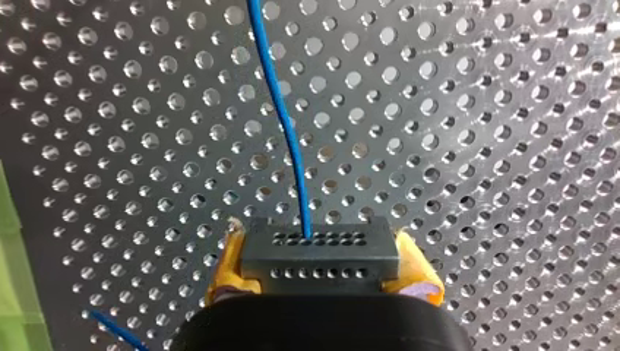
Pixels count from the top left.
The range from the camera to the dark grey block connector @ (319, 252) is 116 mm.
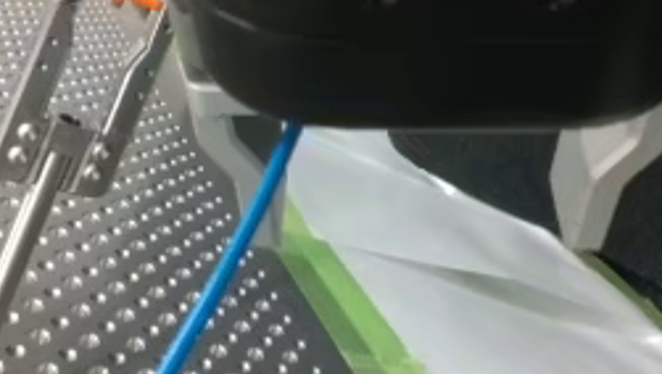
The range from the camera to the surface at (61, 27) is 200 mm.
